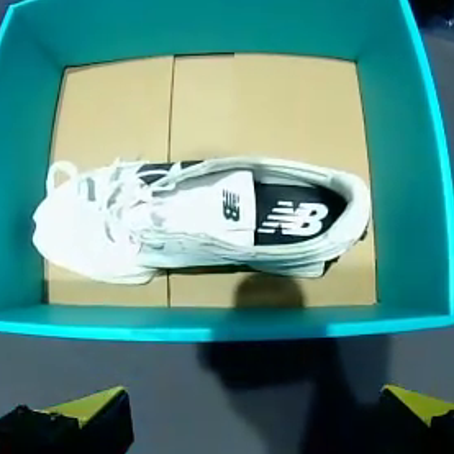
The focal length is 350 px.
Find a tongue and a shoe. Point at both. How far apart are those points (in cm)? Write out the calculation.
Tongue: at (212, 204), depth ≈ 23.9 cm
Shoe: at (122, 223), depth ≈ 24.3 cm
Difference across the image ≈ 6.9 cm
Depth difference = 24.3 - 23.9 = 0.4 cm
Total distance = sqrt(difference across the image^2 + depth difference^2) = sqrt(6.9^2 + 0.4^2) = 6.9 cm
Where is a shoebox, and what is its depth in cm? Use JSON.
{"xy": [194, 63], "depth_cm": 33.9}
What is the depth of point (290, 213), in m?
0.293
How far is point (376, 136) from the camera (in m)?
0.325
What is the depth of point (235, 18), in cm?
28.0
